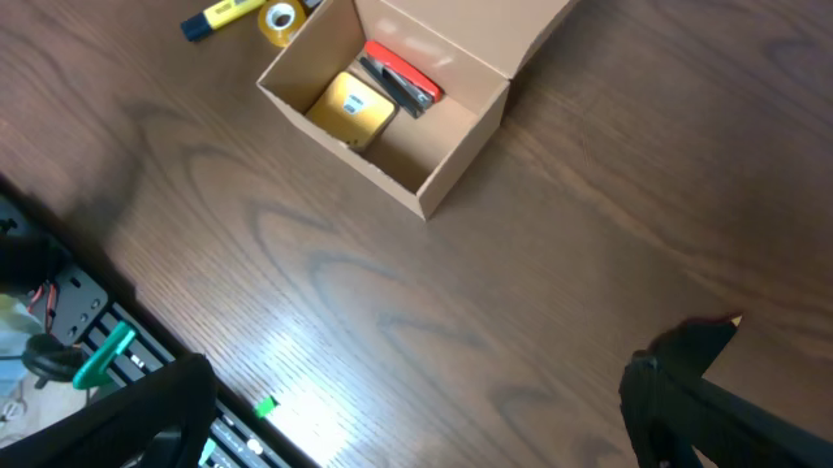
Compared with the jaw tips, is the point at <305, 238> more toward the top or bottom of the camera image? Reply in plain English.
The point at <305, 238> is closer to the top edge than the jaw tips.

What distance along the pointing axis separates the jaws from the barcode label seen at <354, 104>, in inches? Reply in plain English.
Moving straight along its axis, the tool tip reaches the level of the barcode label seen at <354, 104> after 16.2 inches.

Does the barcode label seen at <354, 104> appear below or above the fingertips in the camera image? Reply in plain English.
In the camera image, the barcode label seen at <354, 104> is above the fingertips.

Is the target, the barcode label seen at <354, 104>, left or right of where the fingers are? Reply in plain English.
Measured against the claw, the barcode label seen at <354, 104> lies left.

